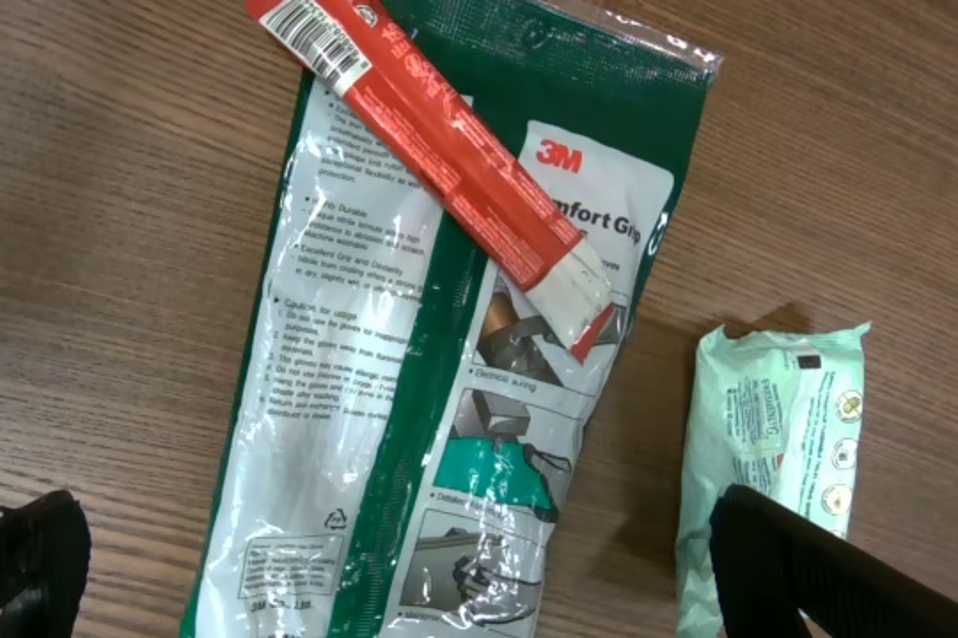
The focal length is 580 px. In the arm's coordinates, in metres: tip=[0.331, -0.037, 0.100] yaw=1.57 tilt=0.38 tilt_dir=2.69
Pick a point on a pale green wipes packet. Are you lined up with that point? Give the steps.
Pale green wipes packet: pixel (779, 381)
Where the gripper would land: (358, 385)
Offset right in the image ≈ 0.151 m
Offset up in the image ≈ 0.000 m
Image right, in the arm's axes = (cos(yaw), sin(yaw)) = (cos(1.57), sin(1.57)) = (0.001, 1.000)
Image up, in the arm's axes = (-sin(yaw), cos(yaw)) = (-1.000, 0.001)
Move = offset right × image right + offset up × image up = 0.151 × (0.001, 1.000) + 0.000 × (-1.000, 0.001) = (0.000, 0.151) m
Target = tip + move = (0.331, -0.037) + (0.000, 0.151) = (0.331, 0.114) m
Distance to move = √(0.000² + 0.151²) = 0.151 m
Lined up (within 0.02 m)? 0.151 ≥ 0.02, so no
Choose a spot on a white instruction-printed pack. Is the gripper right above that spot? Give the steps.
White instruction-printed pack: pixel (417, 397)
Where the gripper would land: (358, 385)
Offset right in the image ≈ 0.021 m
Offset up in the image ≈ -0.005 m
Image right, in the arm's axes = (cos(yaw), sin(yaw)) = (cos(1.57), sin(1.57)) = (0.001, 1.000)
Image up, in the arm's axes = (-sin(yaw), cos(yaw)) = (-1.000, 0.001)
Move = offset right × image right + offset up × image up = 0.021 × (0.001, 1.000) + (-0.005) × (-1.000, 0.001) = (0.005, 0.021) m
Target = tip + move = (0.331, -0.037) + (0.005, 0.021) = (0.336, -0.016) m
Distance to move = √(0.005² + 0.021²) = 0.022 m
Lined up (within 0.02 m)? 0.022 ≥ 0.02, so no
